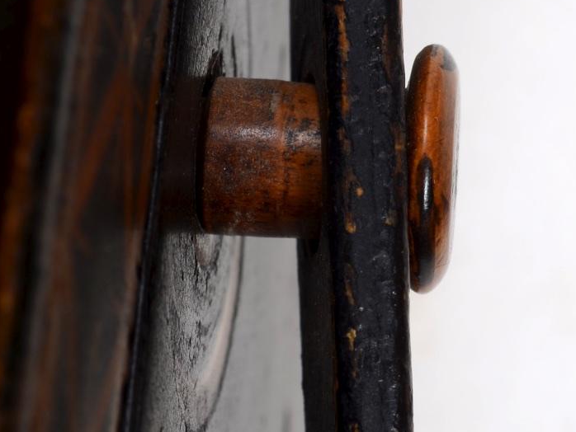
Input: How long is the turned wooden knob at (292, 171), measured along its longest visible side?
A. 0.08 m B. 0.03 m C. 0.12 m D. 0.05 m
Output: B
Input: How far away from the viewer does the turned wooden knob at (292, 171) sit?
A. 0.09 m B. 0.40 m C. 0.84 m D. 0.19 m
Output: D
